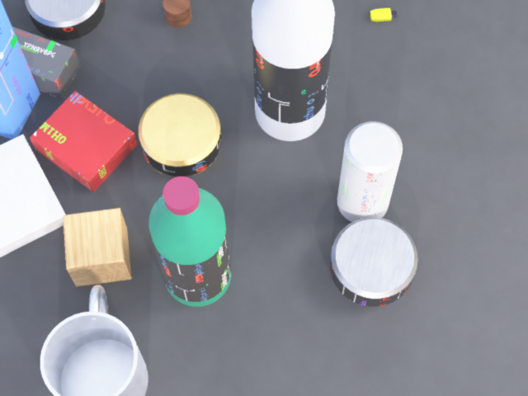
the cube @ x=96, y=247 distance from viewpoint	99.2 cm.
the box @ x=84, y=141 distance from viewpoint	106.8 cm.
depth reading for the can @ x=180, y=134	106.3 cm.
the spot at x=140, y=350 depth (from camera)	100.8 cm.
